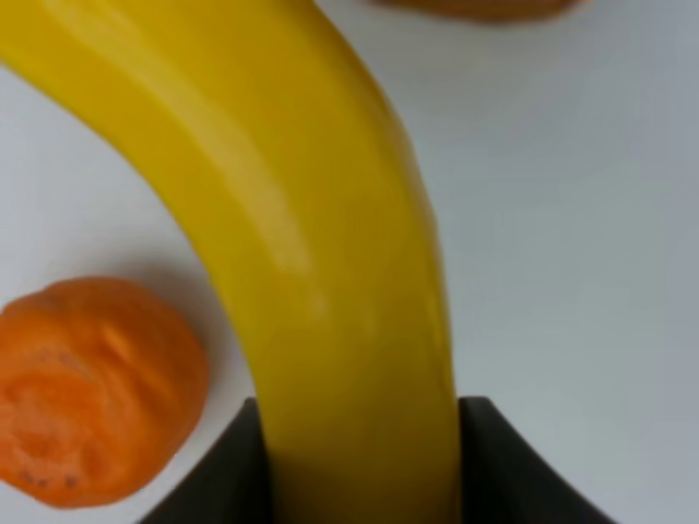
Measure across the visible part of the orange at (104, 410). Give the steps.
Physical size ~ 7.1 cm
Opposite edges: (104, 277), (104, 503)
Apparent size = 503 - 277 = 226 px
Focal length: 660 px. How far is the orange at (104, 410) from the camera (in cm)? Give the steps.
Distance = focal length * physical size / apparent size = 660 * 7.1 / 226 = 20.7 cm
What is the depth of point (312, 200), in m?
0.079
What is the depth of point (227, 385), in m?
0.248
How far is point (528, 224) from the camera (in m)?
0.236
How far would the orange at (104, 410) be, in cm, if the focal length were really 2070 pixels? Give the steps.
Distance = focal length * physical size / apparent size = 2070 * 7.1 / 226 = 65.0 cm
